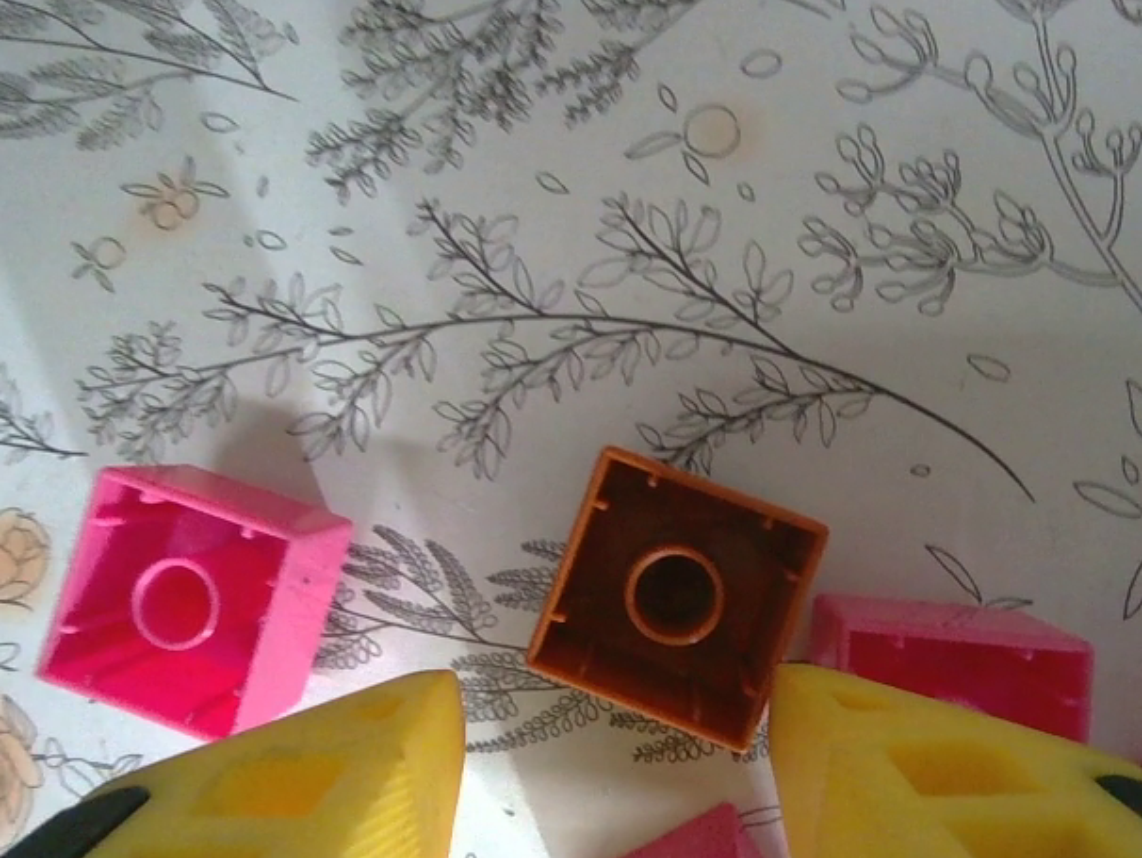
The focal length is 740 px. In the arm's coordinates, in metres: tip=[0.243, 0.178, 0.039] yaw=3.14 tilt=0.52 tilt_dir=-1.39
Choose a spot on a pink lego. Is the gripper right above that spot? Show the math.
Pink lego: at (202, 576)
Spot straight below the gripper: (624, 684)
Offset right in the picture ≈ -0.059 m
Offset up in the picture ≈ 0.016 m
Picture right, in the arm's axes = (cos(yaw), sin(yaw)) = (cos(3.14), sin(3.14)) = (-1.000, 0.002)
Picture up, in the arm's axes = (-sin(yaw), cos(yaw)) = (-0.002, -1.000)
Move = offset right × picture right + offset up × picture up = -0.059 × (-1.000, 0.002) + 0.016 × (-0.002, -1.000) = (0.059, -0.016) m
Target = tip + move = (0.243, 0.178) + (0.059, -0.016) = (0.302, 0.162) m
Length of the move = √(0.059² + (-0.016)²) = 0.061 m
Lined up (within 0.02 m)? 0.061 ≥ 0.02, so no
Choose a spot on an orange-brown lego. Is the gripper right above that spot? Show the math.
Orange-brown lego: at (671, 610)
Spot straight below the gripper: (624, 684)
Offset right in the picture ≈ 0.006 m
Offset up in the picture ≈ 0.008 m
Picture right, in the arm's axes = (cos(yaw), sin(yaw)) = (cos(3.14), sin(3.14)) = (-1.000, 0.002)
Picture up, in the arm's axes = (-sin(yaw), cos(yaw)) = (-0.002, -1.000)
Move = offset right × picture right + offset up × picture up = 0.006 × (-1.000, 0.002) + 0.008 × (-0.002, -1.000) = (-0.006, -0.008) m
Target = tip + move = (0.243, 0.178) + (-0.006, -0.008) = (0.237, 0.170) m
Length of the move = √((-0.006)² + (-0.008)²) = 0.010 m
Lined up (within 0.02 m)? 0.010 < 0.02, so yes
